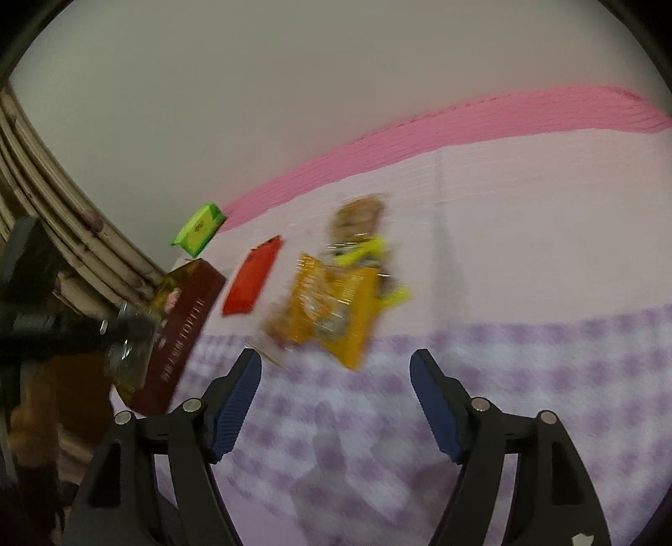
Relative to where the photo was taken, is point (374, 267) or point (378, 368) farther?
point (374, 267)

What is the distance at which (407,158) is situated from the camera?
0.298 metres

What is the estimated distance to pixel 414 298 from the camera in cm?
17.0

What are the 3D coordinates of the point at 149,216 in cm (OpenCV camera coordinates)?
(-69.2, -25.5, 75.8)

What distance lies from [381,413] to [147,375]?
0.890 ft

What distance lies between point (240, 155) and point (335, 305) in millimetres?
510

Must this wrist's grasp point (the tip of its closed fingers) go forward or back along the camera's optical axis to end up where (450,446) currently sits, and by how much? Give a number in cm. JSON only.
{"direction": "back", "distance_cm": 6.7}

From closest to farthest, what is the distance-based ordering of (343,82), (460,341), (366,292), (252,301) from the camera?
(460,341)
(366,292)
(252,301)
(343,82)

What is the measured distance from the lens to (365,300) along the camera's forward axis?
174 millimetres

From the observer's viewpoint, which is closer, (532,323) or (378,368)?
(532,323)

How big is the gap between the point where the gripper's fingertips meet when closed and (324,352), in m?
0.055

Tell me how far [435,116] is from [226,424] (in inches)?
18.41

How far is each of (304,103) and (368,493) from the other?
0.539 metres

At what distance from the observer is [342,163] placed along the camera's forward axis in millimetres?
394

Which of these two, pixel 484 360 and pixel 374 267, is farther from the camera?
pixel 374 267

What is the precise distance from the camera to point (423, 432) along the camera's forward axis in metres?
0.114

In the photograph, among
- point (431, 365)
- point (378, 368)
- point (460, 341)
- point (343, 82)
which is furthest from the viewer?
point (343, 82)

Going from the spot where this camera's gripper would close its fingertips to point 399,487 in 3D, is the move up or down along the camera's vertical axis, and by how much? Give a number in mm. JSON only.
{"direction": "down", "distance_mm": 67}

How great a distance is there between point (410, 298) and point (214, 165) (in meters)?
0.595

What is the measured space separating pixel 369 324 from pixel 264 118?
1.548 feet

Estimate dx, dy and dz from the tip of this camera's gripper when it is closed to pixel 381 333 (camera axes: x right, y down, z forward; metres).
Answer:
(0.029, -0.005, 0.039)

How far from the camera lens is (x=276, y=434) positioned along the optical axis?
0.157m

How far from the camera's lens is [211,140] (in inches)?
19.11

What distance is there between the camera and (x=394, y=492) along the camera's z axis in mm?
99

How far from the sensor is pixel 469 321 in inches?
5.38

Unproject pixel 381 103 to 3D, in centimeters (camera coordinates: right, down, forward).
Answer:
(8.0, -31.7, 36.5)

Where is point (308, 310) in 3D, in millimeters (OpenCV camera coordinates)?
(-17, 16, 171)
